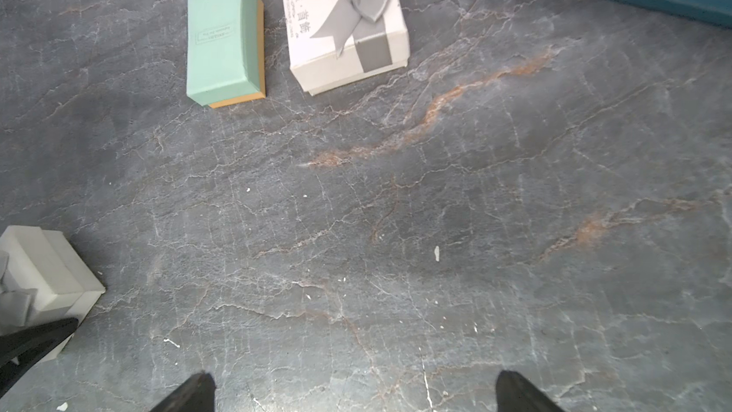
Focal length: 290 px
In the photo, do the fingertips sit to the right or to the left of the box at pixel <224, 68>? right
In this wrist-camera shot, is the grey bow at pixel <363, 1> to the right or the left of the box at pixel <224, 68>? right
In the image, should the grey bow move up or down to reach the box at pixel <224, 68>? down
